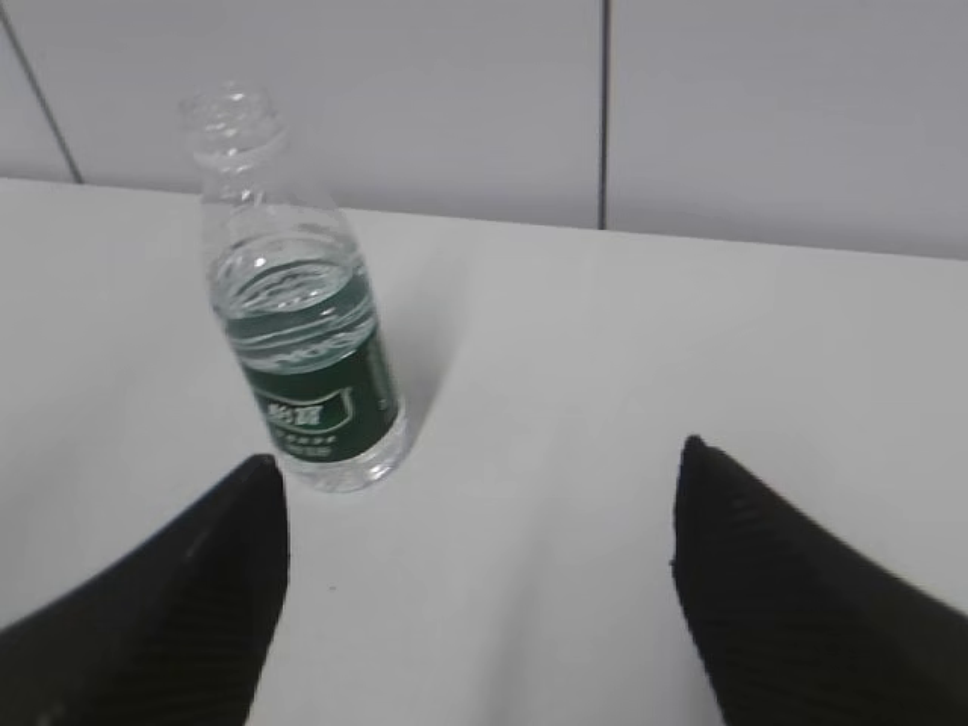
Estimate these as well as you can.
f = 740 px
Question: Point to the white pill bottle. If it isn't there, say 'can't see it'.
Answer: can't see it

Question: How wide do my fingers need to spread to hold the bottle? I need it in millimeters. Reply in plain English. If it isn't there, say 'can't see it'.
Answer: Something like 56 millimeters.

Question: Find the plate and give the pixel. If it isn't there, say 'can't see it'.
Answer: can't see it

